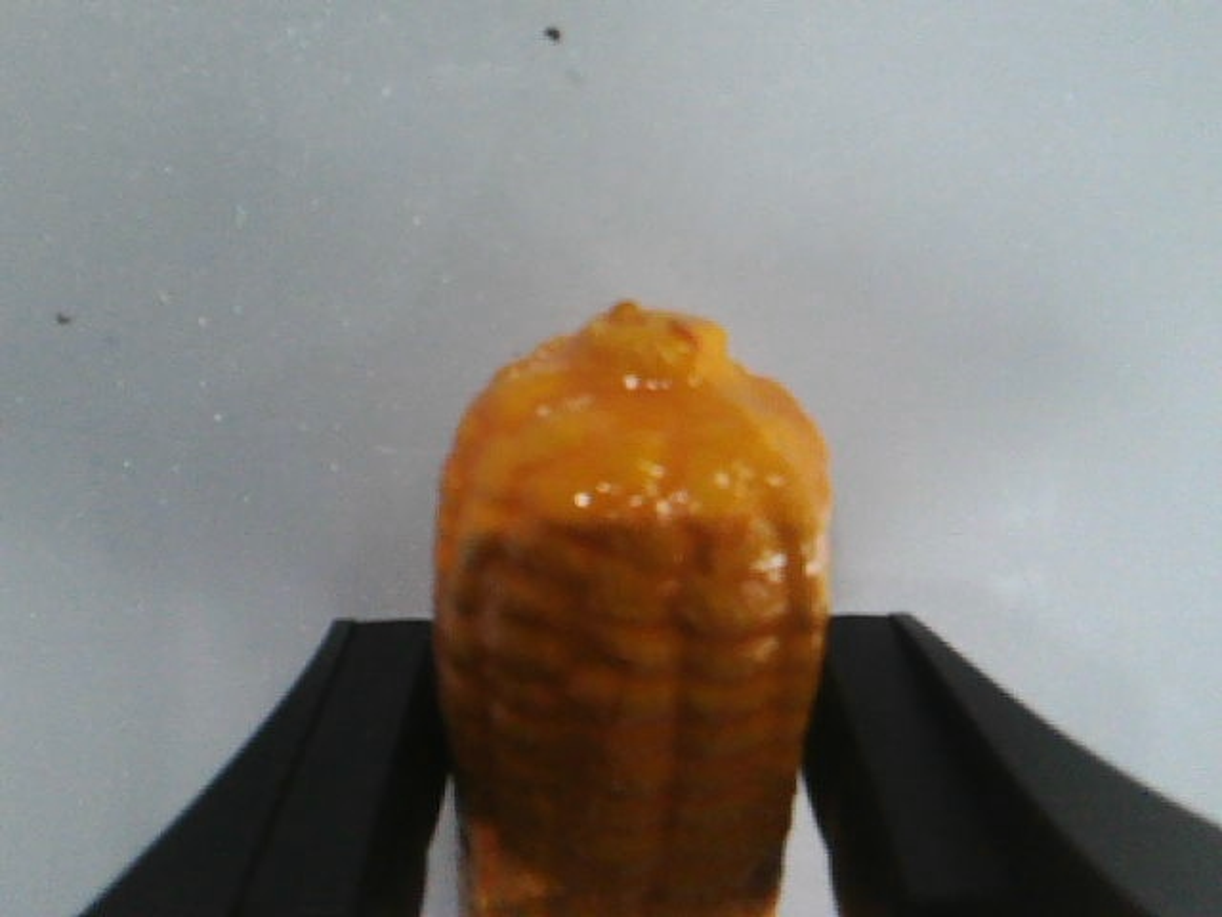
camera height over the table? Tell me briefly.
It's 121 mm up.
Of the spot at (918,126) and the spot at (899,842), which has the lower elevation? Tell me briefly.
The spot at (918,126) is lower.
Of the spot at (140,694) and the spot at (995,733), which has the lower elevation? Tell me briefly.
It's the spot at (140,694).
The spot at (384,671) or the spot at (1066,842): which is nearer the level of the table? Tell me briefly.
The spot at (384,671) is lower.
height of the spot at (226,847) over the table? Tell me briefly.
It's 57 mm up.
